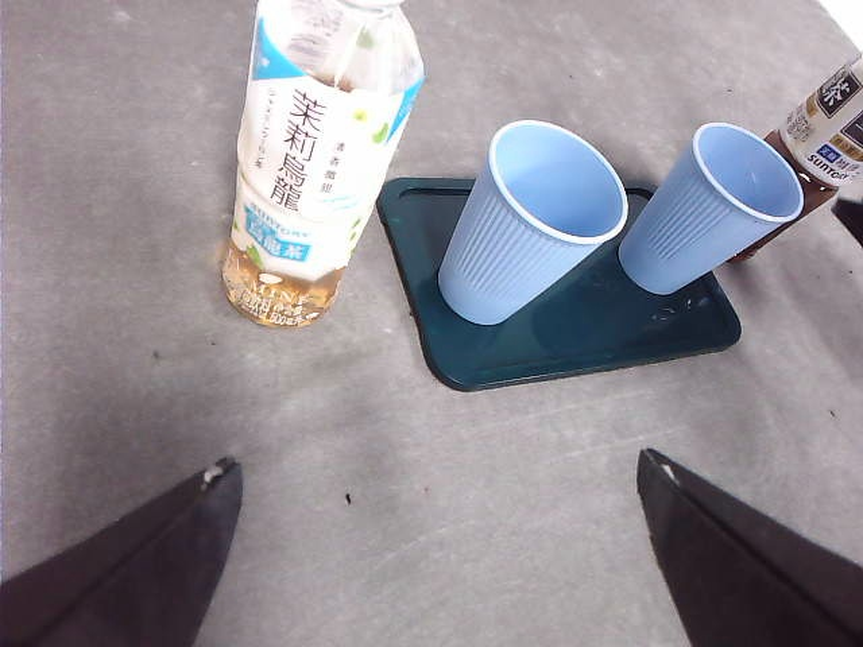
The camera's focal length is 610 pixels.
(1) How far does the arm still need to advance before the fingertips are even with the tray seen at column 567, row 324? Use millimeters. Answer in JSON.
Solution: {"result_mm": 292}
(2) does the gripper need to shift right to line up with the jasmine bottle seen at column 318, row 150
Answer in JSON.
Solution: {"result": false}
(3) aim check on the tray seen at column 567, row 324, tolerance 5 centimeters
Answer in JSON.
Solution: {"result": false}
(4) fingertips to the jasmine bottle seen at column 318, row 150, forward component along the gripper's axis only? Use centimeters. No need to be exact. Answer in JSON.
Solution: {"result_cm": 13}
